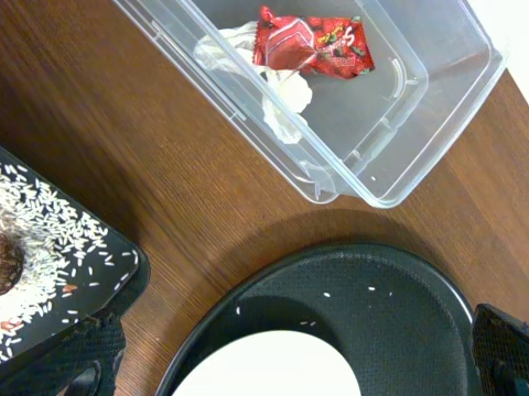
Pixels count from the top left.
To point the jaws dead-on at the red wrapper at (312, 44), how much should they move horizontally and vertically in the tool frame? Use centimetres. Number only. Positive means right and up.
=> [1.0, 5.7]
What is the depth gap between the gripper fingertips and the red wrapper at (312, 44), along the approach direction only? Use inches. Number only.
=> 10.2
